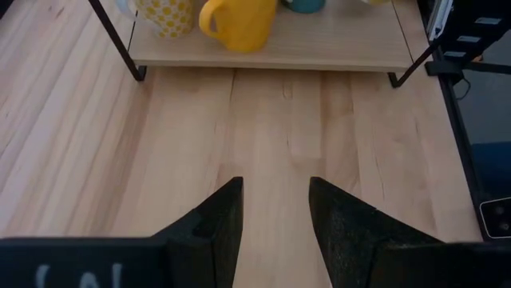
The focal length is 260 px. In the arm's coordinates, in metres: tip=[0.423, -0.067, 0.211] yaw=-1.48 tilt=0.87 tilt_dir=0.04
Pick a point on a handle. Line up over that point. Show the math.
Handle: at (206, 28)
Going straight down, the gripper lands at: (255, 255)
Error right in the picture ≈ -0.063 m
Error up in the picture ≈ 0.223 m
Picture right, in the arm's axes = (cos(yaw), sin(yaw)) = (cos(-1.48), sin(-1.48)) = (0.091, -0.996)
Picture up, in the arm's axes = (-sin(yaw), cos(yaw)) = (0.996, 0.091)
Move = error right · picture right + error up · picture up = -0.063 · (0.091, -0.996) + 0.223 · (0.996, 0.091) = (0.216, 0.083) m
Goal = tip + move = (0.423, -0.067) + (0.216, 0.083) = (0.639, 0.016) m
Length of the move = √(0.216² + 0.083²) = 0.231 m
Already lined up (within 0.02 m)? 0.231 ≥ 0.02, so no
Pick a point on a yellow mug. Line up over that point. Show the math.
Yellow mug: at (243, 17)
Going straight down, the gripper lands at: (255, 255)
Error right in the picture ≈ -0.021 m
Error up in the picture ≈ 0.244 m
Picture right, in the arm's axes = (cos(yaw), sin(yaw)) = (cos(-1.48), sin(-1.48)) = (0.091, -0.996)
Picture up, in the arm's axes = (-sin(yaw), cos(yaw)) = (0.996, 0.091)
Move = error right · picture right + error up · picture up = -0.021 · (0.091, -0.996) + 0.244 · (0.996, 0.091) = (0.241, 0.043) m
Goal = tip + move = (0.423, -0.067) + (0.241, 0.043) = (0.664, -0.024) m
Length of the move = √(0.241² + 0.043²) = 0.245 m
Already lined up (within 0.02 m)? 0.245 ≥ 0.02, so no
